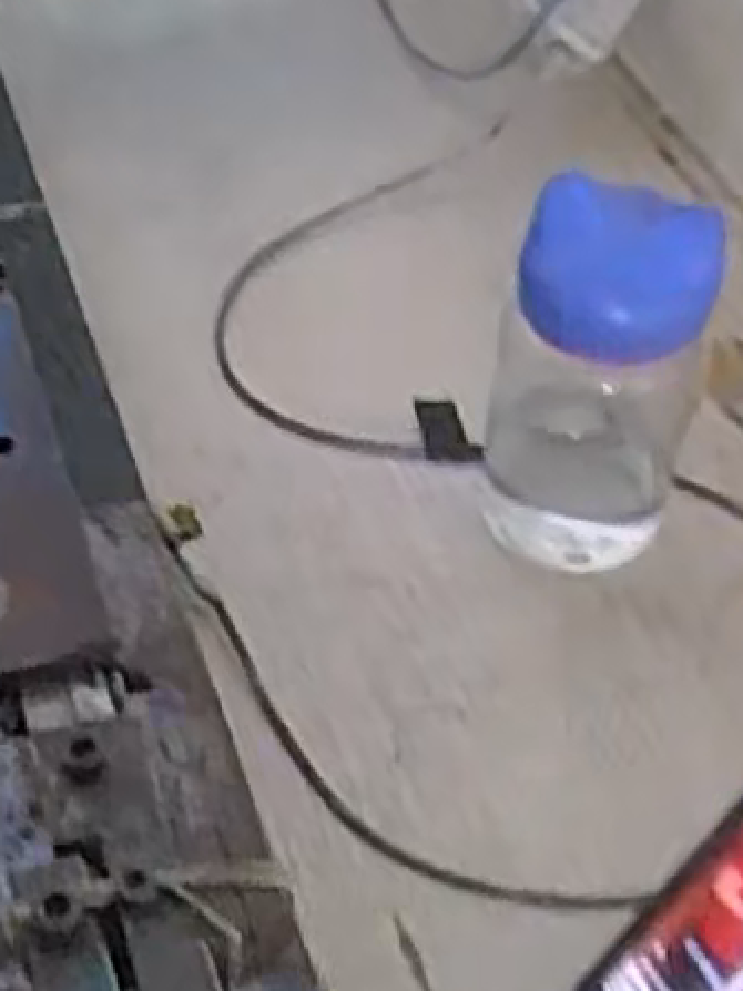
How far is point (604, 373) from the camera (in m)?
0.490
